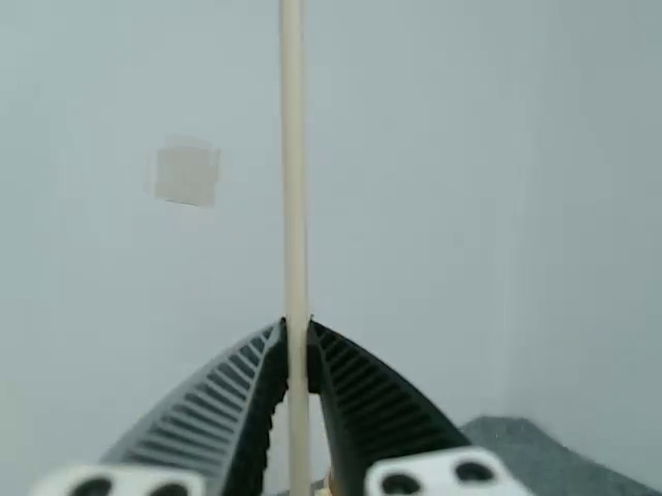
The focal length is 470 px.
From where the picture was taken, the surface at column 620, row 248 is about 57 centimeters away.
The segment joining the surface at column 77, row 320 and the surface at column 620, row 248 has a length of 60 centimeters.
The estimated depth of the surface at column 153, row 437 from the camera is 8 centimeters.
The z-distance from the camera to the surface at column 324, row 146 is 51 centimeters.
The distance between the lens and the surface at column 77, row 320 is 41 centimeters.
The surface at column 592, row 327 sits 60 centimeters from the camera.
